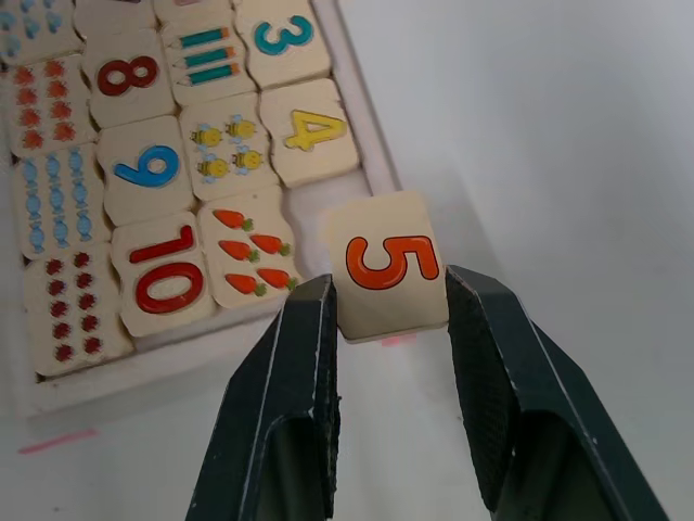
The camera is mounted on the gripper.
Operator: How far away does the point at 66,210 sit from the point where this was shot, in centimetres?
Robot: 13.6 cm
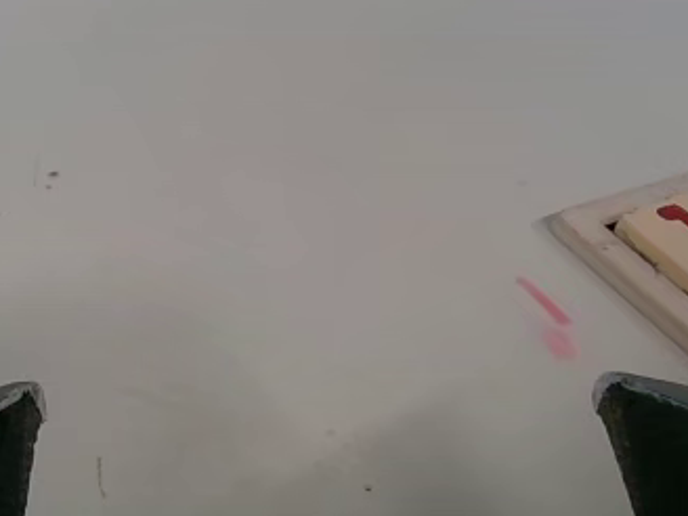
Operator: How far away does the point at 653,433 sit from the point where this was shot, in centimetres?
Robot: 9.3 cm
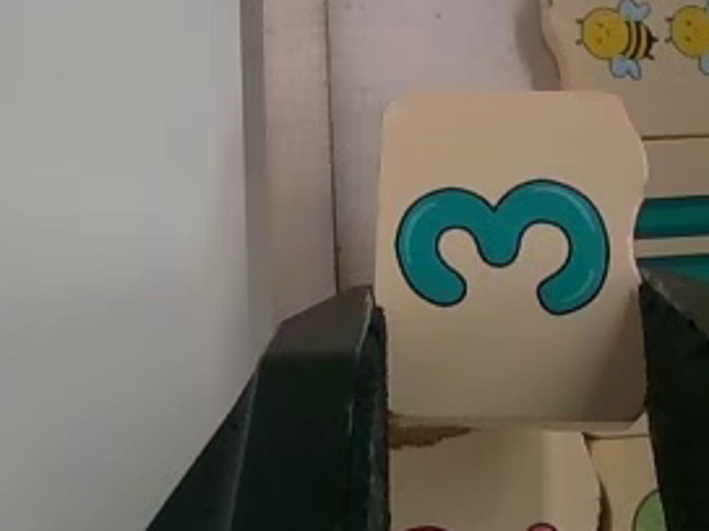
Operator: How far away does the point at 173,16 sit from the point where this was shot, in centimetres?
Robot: 13.4 cm
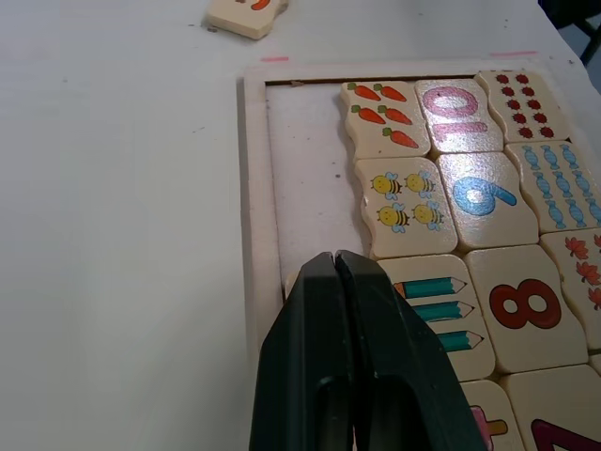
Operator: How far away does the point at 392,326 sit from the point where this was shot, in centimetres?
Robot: 6.6 cm
